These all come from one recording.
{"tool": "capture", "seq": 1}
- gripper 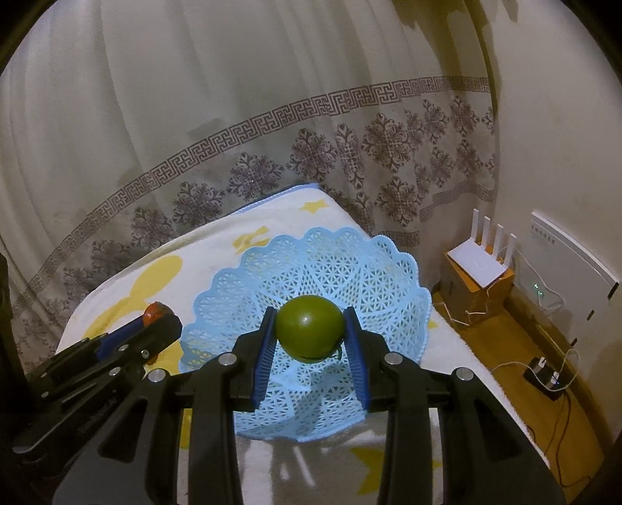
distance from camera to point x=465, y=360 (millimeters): 154
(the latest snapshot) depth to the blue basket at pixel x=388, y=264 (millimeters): 215
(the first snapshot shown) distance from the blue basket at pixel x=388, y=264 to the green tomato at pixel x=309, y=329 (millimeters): 132
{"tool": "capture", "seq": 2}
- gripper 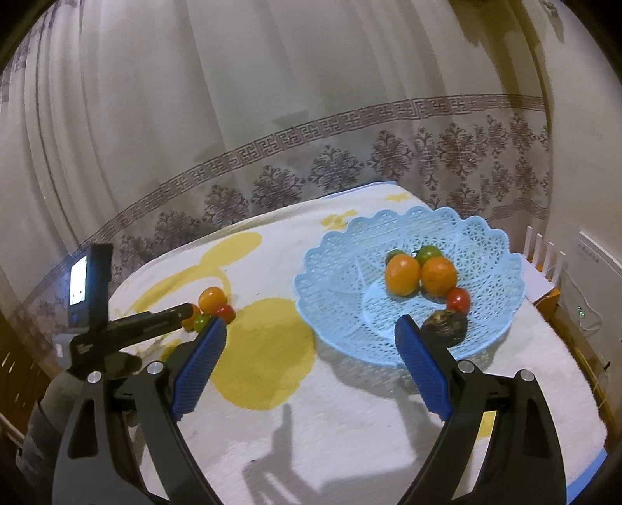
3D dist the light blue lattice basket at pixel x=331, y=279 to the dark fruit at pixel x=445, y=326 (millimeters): 129
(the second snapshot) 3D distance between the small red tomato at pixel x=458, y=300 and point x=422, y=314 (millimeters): 38
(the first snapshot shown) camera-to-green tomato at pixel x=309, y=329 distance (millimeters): 108
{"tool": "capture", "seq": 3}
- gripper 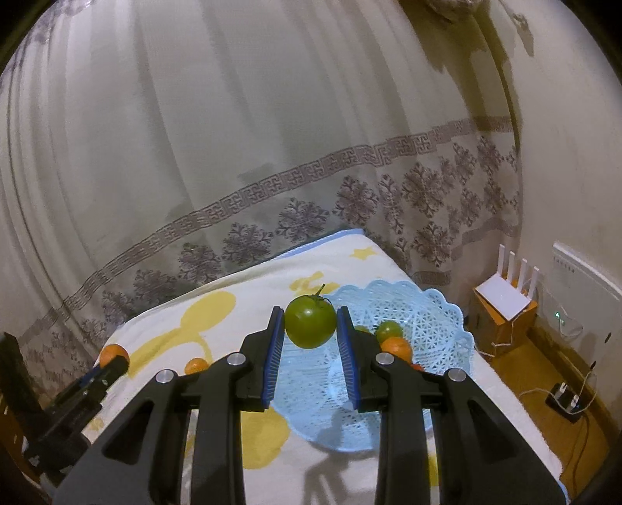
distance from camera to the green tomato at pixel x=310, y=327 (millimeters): 119
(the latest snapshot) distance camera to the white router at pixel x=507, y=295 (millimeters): 672
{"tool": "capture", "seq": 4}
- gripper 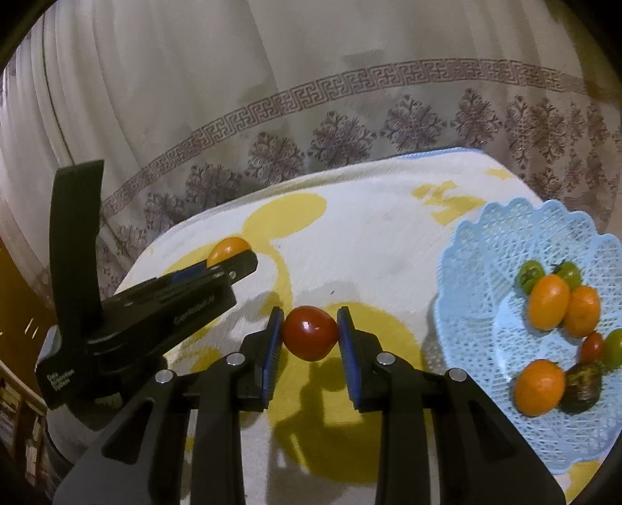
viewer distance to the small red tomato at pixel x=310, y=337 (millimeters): 108
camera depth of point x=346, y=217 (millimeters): 317
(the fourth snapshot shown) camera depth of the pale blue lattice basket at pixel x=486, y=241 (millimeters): 156
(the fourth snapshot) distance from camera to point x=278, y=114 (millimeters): 422
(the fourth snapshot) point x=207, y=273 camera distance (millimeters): 119
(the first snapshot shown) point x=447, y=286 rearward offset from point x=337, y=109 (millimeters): 453
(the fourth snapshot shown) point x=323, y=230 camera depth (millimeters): 315
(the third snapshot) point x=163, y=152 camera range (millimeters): 462
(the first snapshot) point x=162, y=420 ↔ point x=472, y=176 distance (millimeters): 968
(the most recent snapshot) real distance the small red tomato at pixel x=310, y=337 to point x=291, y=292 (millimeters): 147
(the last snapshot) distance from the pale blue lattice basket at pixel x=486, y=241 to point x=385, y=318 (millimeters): 110
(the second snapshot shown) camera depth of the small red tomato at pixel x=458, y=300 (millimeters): 179
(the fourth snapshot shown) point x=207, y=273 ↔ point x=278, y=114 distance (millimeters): 420
